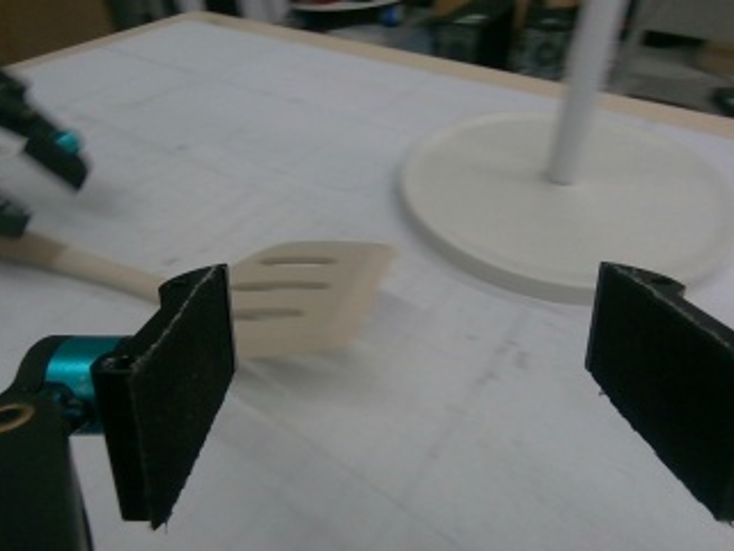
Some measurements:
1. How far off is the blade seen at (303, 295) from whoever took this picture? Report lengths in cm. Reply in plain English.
The range from the camera to the blade seen at (303, 295) is 22.3 centimeters.
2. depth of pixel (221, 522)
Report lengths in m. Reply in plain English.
The z-distance from the camera to pixel (221, 522) is 0.178 meters.
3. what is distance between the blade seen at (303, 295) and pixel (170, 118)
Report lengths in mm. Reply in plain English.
The actual distance between the blade seen at (303, 295) and pixel (170, 118) is close to 295 millimeters.
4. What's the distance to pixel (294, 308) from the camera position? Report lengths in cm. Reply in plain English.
Measured from the camera, pixel (294, 308) is 21.6 centimeters away.
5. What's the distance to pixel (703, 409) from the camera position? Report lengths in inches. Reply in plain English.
Measured from the camera, pixel (703, 409) is 2.8 inches away.
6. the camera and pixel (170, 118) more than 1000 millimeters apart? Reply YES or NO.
NO
